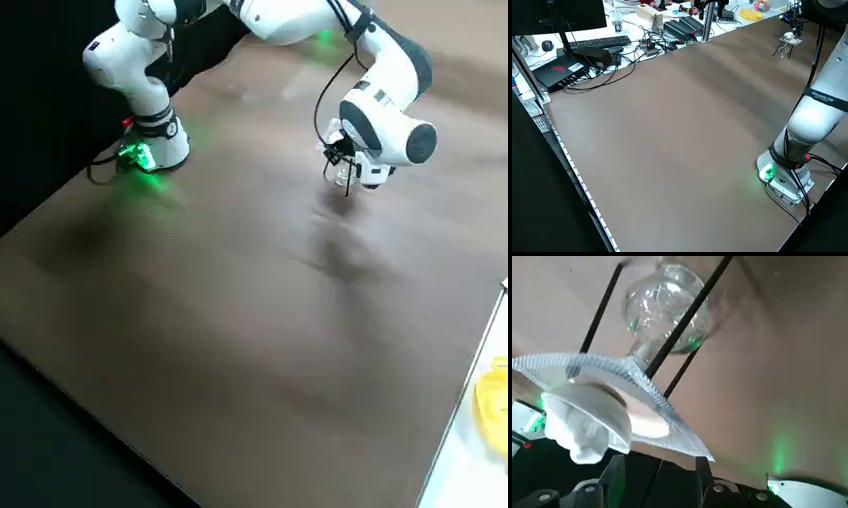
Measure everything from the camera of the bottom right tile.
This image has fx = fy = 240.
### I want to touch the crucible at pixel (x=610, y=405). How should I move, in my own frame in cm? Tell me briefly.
Move the gripper 3.1 centimeters to the left, 4.1 centimeters up and 0.3 centimeters back.

